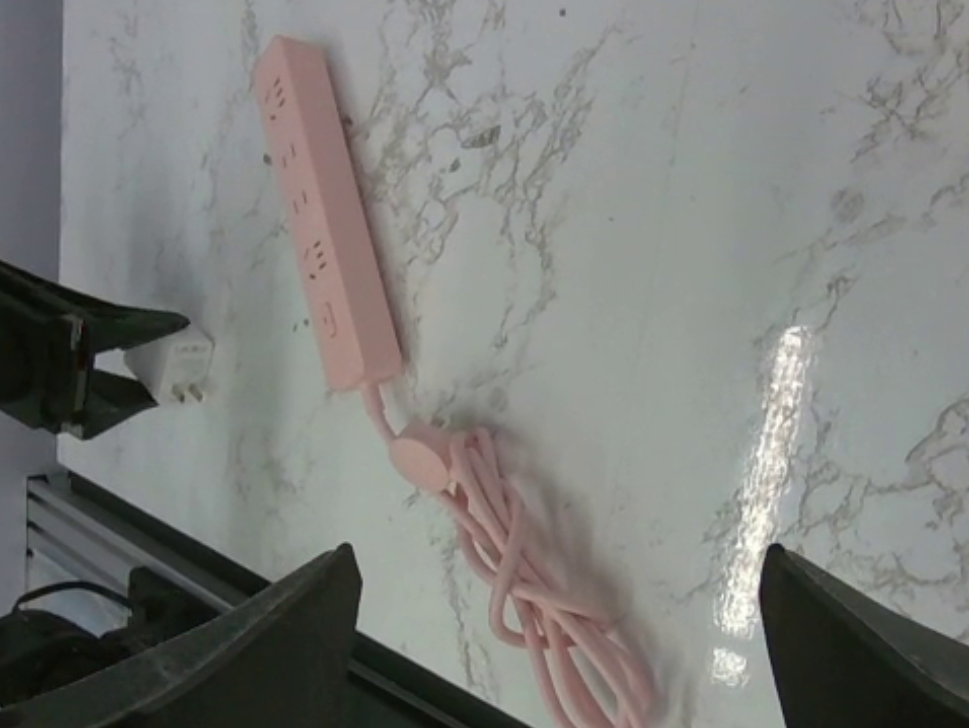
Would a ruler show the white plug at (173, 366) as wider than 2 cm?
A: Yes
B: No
A
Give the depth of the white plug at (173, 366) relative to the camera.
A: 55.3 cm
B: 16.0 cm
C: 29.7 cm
A
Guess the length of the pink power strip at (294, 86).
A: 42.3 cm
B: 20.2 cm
B
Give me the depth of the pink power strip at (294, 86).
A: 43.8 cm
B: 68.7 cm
A
